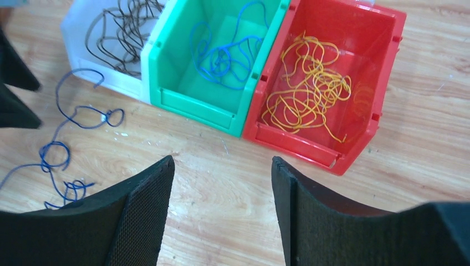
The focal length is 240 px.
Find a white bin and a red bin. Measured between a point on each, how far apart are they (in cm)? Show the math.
White bin: pixel (78, 52), depth ~ 29.9 cm
Red bin: pixel (363, 27), depth ~ 27.5 cm
Offset across the image ~ 34.7 cm
Depth offset = 29.9 - 27.5 = 2.4 cm
Distance = sqrt(offset across the image**2 + depth offset**2) = sqrt(34.7**2 + 2.4**2) = 34.8 cm
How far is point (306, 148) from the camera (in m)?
0.260
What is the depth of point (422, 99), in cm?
30.3
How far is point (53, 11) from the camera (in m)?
0.381
